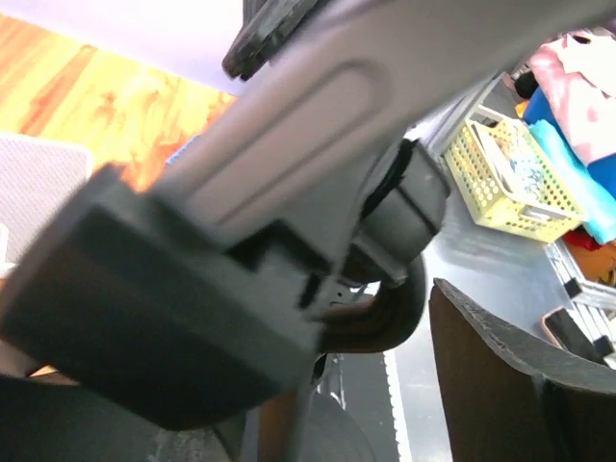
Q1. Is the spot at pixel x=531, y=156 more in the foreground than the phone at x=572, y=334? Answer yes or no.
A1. No.

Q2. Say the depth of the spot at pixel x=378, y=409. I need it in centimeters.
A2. Approximately 39.6 centimeters.

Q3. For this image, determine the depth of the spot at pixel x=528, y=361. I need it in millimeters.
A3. Approximately 73 millimeters.

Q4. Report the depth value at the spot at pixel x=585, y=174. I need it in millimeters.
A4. Approximately 785 millimeters.

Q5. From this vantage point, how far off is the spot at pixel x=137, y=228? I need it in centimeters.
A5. Approximately 4.4 centimeters.

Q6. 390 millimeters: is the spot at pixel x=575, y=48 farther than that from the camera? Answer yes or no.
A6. Yes.

